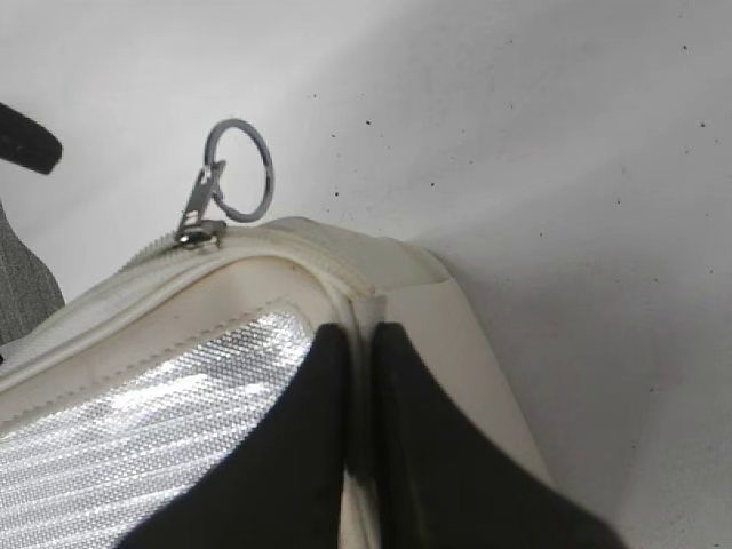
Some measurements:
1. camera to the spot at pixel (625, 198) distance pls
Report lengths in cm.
21.8 cm.
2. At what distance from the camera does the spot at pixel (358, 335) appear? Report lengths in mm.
113 mm.
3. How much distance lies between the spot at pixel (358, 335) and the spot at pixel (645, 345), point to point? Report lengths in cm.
14.9 cm.
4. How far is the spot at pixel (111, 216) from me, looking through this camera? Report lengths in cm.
32.3 cm.
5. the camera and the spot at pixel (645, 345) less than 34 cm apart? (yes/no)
Yes.
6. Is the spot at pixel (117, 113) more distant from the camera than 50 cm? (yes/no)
No.
